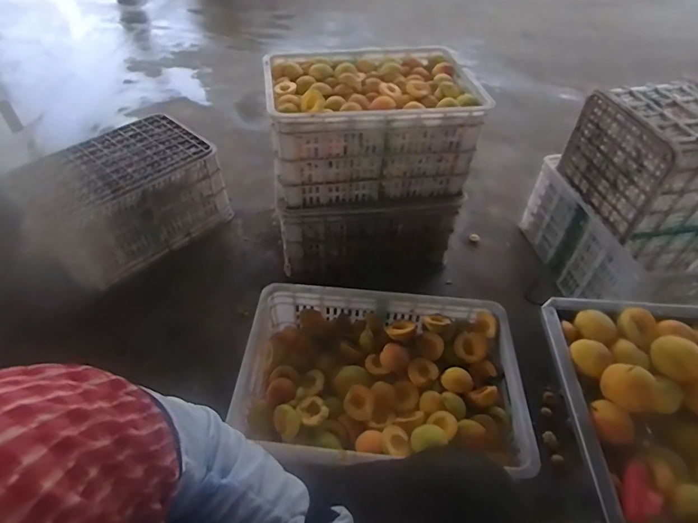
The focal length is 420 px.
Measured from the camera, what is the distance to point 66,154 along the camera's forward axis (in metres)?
1.28

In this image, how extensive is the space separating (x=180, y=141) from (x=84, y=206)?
1.207ft

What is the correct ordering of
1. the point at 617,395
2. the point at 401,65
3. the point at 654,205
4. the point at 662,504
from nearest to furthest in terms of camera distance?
the point at 662,504, the point at 617,395, the point at 654,205, the point at 401,65

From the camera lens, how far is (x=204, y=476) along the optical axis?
348mm

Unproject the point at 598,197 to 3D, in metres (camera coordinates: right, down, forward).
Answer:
(0.703, -0.180, 1.178)

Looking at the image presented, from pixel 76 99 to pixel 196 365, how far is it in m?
1.88

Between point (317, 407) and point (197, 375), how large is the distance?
530mm

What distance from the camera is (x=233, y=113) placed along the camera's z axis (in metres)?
2.12

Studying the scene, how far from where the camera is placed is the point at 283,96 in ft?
3.32

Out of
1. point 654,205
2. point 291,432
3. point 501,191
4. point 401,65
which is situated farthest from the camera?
point 501,191

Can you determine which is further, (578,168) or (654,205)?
(578,168)

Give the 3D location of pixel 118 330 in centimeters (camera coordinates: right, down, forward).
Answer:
(-64.0, 19.1, 115.8)

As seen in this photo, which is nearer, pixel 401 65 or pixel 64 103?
pixel 401 65

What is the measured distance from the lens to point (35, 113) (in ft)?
7.15

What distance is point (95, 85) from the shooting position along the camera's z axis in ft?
7.63

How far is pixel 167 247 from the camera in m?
1.40

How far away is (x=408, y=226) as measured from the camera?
1.27 m

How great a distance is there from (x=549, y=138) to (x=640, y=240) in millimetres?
1037

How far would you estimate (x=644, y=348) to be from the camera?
0.64 m

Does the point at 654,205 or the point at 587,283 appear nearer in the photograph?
the point at 654,205

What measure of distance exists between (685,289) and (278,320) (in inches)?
42.09

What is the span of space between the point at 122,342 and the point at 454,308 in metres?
0.89

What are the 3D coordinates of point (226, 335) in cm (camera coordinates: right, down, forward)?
(-36.6, 22.2, 124.6)
